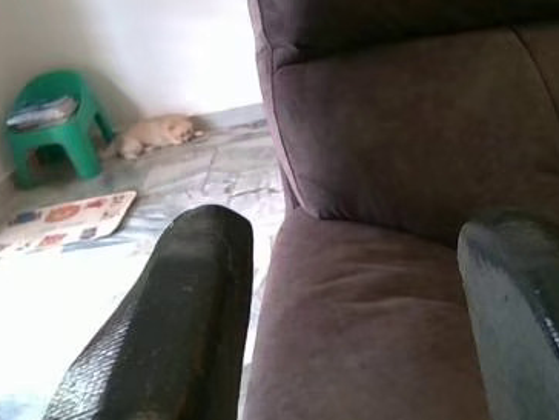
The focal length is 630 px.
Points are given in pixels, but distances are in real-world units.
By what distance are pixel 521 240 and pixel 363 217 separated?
1.959 ft

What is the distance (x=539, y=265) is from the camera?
0.243ft

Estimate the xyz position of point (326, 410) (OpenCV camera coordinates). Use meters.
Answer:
(0.034, 0.140, 0.439)

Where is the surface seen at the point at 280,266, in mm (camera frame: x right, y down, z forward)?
(3, 60, 669)

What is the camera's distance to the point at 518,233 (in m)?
0.08

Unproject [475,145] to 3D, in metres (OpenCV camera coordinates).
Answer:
(0.205, -0.067, 0.630)

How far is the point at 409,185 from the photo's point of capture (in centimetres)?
64.4

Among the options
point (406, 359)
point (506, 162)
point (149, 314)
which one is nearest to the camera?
point (149, 314)

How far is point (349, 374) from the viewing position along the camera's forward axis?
1.526ft

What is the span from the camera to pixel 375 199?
66.0cm

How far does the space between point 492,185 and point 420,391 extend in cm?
27.8

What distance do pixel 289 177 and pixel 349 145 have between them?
10.1cm

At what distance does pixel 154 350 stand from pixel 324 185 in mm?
625

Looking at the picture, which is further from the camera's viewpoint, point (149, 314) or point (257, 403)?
point (257, 403)

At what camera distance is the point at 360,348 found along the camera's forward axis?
0.49 m

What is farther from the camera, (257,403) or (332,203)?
(332,203)

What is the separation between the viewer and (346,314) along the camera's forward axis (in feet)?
1.77

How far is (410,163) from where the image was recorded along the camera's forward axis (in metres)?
0.64

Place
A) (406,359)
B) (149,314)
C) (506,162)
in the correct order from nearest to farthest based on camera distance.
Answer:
(149,314) → (406,359) → (506,162)

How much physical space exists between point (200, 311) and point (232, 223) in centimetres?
2.5

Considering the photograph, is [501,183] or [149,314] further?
[501,183]

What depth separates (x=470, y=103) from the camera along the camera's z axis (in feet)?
2.07
